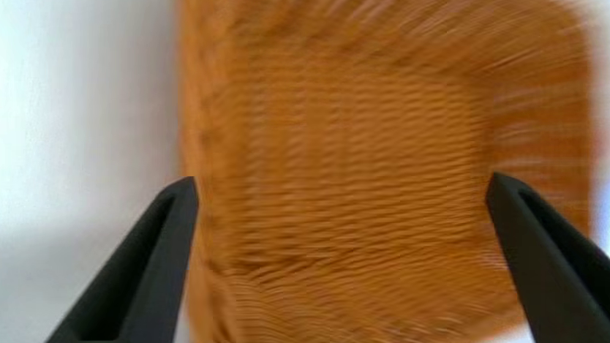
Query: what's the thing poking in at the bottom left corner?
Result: a black gripper finger
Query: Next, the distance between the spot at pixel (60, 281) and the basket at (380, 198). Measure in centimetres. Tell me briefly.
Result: Estimated: 18.9 centimetres.
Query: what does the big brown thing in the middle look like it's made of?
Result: woven wicker, or something similar
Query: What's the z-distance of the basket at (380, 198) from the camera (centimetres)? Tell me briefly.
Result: Approximately 30.5 centimetres.
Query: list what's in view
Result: An empty-looking brown basket on a pale surface, plus two black gripper fingers.
